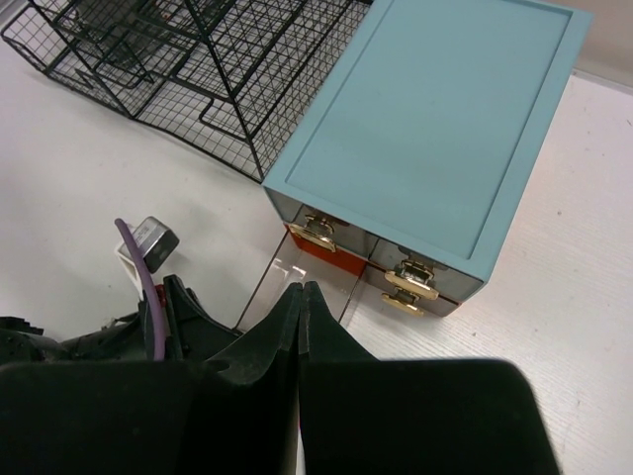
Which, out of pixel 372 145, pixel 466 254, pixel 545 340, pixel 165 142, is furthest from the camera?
pixel 165 142

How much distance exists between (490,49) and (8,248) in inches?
21.54

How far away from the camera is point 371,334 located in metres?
0.372

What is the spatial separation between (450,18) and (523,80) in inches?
3.10

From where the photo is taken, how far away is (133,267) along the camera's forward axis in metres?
0.352

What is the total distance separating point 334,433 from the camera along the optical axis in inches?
1.18

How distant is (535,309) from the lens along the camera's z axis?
1.178 ft

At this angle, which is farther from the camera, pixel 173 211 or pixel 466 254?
pixel 173 211

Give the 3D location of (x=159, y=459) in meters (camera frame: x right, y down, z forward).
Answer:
(-0.012, 0.016, 0.029)

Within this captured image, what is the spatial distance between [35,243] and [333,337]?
499mm

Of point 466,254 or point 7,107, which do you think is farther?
point 7,107

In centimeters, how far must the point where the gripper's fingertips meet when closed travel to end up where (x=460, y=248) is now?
13.1

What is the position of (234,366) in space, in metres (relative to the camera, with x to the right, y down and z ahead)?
(-0.016, 0.023, 0.073)

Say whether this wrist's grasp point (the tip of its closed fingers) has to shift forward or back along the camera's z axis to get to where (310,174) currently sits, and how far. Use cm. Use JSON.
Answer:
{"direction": "forward", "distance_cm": 12.3}

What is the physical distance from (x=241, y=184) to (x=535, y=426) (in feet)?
1.434

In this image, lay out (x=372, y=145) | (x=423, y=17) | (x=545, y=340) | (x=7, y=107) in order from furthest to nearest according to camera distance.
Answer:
(x=7, y=107)
(x=545, y=340)
(x=423, y=17)
(x=372, y=145)

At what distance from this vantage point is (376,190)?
10.32 inches

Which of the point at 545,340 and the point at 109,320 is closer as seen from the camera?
the point at 545,340

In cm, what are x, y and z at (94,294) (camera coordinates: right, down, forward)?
(-24.6, 5.9, 42.5)

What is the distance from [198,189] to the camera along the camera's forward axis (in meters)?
0.453

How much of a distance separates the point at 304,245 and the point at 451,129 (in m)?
0.176

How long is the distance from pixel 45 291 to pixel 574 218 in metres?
0.567

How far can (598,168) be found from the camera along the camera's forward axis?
1.300 ft

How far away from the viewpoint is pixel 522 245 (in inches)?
14.98

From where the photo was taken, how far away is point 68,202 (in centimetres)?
47.2

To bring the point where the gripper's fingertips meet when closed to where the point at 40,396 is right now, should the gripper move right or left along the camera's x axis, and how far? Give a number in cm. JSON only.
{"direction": "left", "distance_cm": 1.8}

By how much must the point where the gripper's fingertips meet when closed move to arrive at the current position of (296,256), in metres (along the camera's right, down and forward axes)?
(-0.018, -0.002, 0.259)
